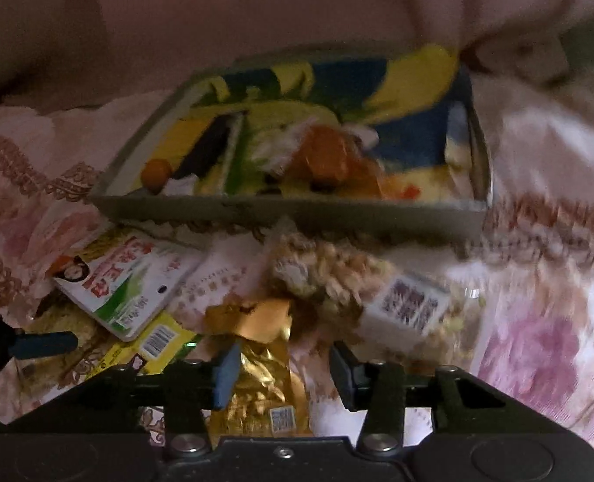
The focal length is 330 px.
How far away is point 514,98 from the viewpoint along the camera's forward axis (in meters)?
0.28

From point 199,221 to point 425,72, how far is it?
11.17 inches

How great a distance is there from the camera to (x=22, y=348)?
6.26 inches

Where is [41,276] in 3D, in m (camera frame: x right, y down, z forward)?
(-0.279, 0.032, 0.277)

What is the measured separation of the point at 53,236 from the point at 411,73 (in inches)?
18.28

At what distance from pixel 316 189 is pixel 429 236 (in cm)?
8.9

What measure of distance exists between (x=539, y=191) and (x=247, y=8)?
49.8 cm

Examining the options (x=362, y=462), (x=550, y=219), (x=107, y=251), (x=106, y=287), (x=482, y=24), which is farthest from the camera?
(x=482, y=24)

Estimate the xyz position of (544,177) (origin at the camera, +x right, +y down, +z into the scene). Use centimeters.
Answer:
(18.3, -5.1, 18.8)

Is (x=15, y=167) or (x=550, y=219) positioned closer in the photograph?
(x=550, y=219)

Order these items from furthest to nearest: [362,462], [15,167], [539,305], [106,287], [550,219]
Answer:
[15,167], [106,287], [550,219], [539,305], [362,462]

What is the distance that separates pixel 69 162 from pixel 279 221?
39.7 centimetres

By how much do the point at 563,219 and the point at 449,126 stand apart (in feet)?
0.40

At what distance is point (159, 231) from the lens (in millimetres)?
284

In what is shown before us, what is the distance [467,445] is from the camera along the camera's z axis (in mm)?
47

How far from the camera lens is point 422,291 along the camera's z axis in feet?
0.51

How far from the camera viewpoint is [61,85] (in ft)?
2.09

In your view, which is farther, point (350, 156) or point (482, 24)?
point (482, 24)

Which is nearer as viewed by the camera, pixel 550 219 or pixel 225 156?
pixel 550 219

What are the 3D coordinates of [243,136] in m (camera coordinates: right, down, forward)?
(-0.054, -0.108, 0.323)

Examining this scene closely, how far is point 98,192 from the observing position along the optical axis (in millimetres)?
297

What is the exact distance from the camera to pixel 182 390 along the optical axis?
0.248 ft

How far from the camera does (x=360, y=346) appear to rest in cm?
18.0
